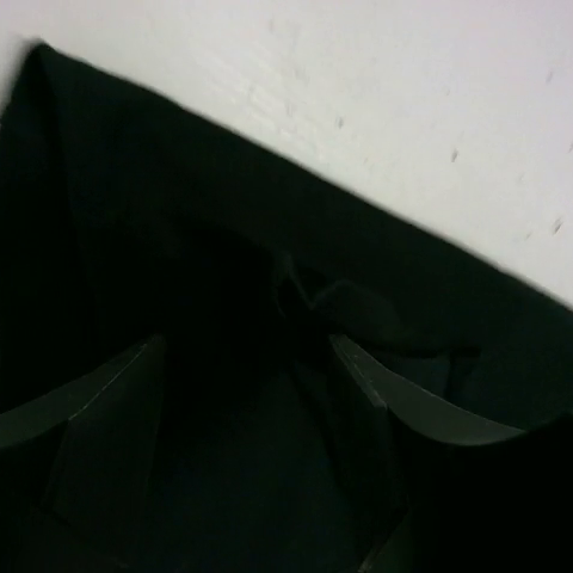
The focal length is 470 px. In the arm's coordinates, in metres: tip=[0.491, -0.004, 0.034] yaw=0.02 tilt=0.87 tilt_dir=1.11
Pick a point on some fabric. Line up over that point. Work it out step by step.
Fabric: at (124, 220)
Where the gripper would land: (211, 327)
Offset right in the picture ~ -0.030 m
Offset up in the picture ~ 0.040 m
Picture right, in the arm's axes = (cos(yaw), sin(yaw)) = (cos(0.02), sin(0.02)) = (1.000, 0.020)
Picture up, in the arm's axes = (-sin(yaw), cos(yaw)) = (-0.020, 1.000)
Move = offset right * picture right + offset up * picture up = -0.030 * (1.000, 0.020) + 0.040 * (-0.020, 1.000) = (-0.031, 0.039) m
New position = tip + move = (0.491, -0.004) + (-0.031, 0.039) = (0.460, 0.035) m
Length of the move = sqrt((-0.031)**2 + 0.039**2) = 0.050 m
Already lined up (within 0.02 m)? 0.050 >= 0.02, so no
